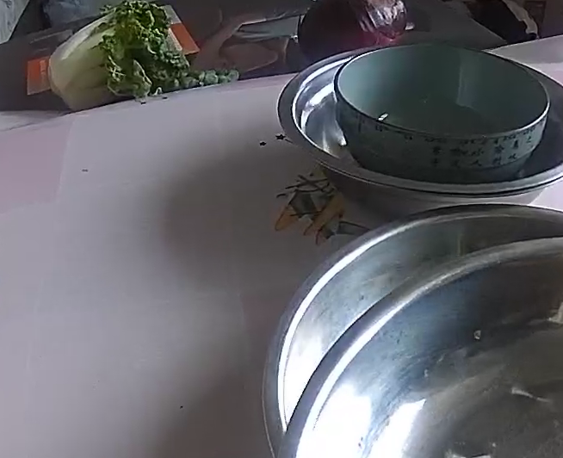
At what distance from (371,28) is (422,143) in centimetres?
29.1

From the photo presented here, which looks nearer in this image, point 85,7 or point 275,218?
point 275,218

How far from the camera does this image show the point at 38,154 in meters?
0.428

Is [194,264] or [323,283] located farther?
[194,264]

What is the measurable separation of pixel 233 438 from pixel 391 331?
0.096m

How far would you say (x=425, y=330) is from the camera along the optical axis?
18.3 centimetres

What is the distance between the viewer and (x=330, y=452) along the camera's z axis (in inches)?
6.06

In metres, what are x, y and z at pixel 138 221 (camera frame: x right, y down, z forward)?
(-0.080, -0.005, 0.354)

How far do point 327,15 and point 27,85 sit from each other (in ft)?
1.077

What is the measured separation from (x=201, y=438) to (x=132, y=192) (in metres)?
0.181

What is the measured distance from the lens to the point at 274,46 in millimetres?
672

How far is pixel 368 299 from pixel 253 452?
77mm

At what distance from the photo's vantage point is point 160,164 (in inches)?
15.66

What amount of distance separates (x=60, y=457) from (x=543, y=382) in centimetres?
18.5

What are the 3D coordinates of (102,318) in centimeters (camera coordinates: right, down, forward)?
(-8.6, 4.1, 29.7)

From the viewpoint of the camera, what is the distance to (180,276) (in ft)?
1.034

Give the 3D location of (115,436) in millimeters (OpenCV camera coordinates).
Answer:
(-68, 81, 244)

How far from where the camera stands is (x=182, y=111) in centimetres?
45.0

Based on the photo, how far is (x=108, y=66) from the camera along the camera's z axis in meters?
0.524

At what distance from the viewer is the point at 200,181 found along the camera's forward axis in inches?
14.97

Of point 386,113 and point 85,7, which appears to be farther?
point 85,7

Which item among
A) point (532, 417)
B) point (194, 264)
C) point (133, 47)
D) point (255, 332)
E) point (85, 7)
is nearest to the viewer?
point (532, 417)

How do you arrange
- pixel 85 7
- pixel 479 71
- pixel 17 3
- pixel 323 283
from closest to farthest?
1. pixel 323 283
2. pixel 479 71
3. pixel 17 3
4. pixel 85 7
